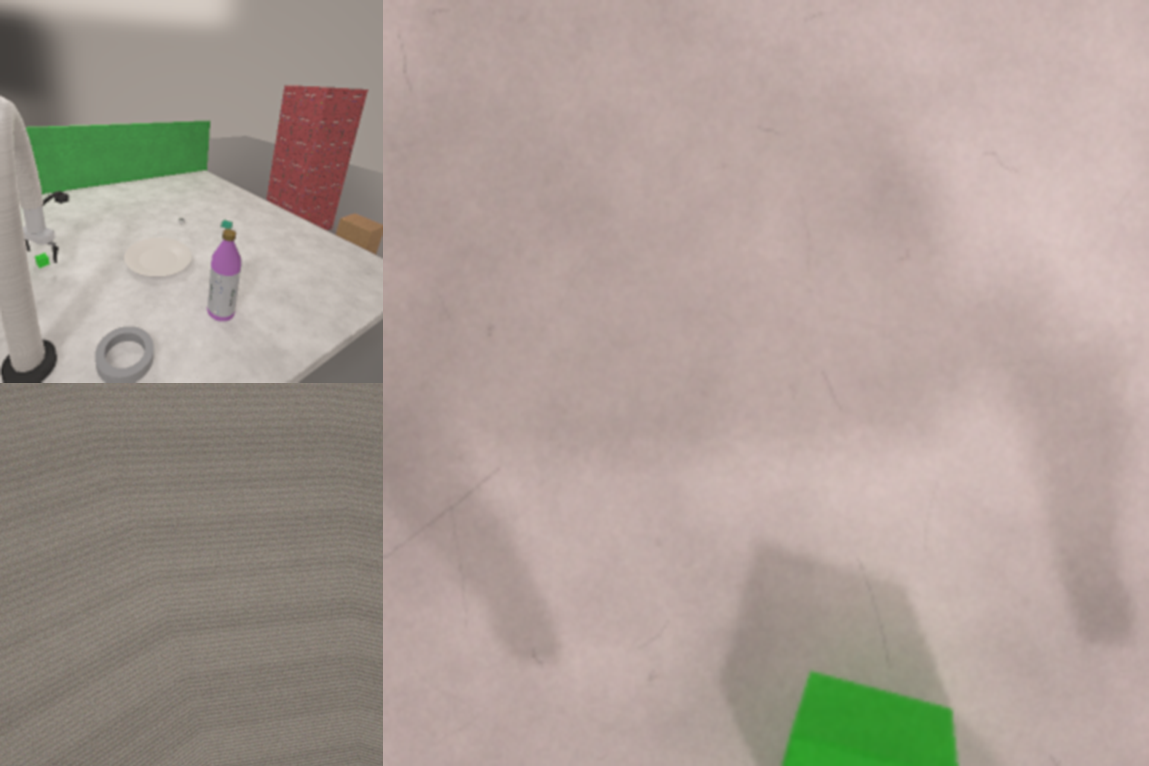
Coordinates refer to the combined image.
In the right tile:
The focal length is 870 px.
| point (1054, 469) distance to camera | 158 millimeters |
| straight-line distance point (960, 338) to point (983, 495) | 30 millimeters |
| point (861, 308) depth value | 163 millimeters |
| 3D dist point (861, 308) to point (568, 33) | 73 millimeters |
